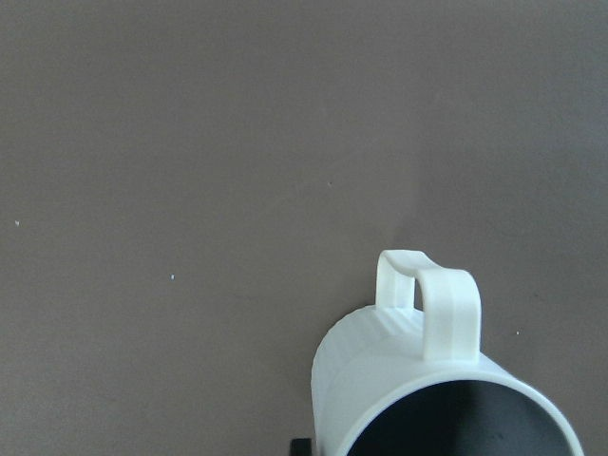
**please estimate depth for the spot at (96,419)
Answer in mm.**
Around 225 mm.

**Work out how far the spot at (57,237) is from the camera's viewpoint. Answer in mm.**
The camera is 217 mm from the spot at (57,237).

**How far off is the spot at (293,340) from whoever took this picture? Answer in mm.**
About 227 mm from the camera.

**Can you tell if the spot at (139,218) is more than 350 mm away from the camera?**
No.

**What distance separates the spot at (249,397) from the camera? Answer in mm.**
228 mm.

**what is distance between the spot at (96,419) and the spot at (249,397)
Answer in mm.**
My estimate is 79 mm.

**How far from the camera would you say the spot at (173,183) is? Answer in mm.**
About 218 mm.

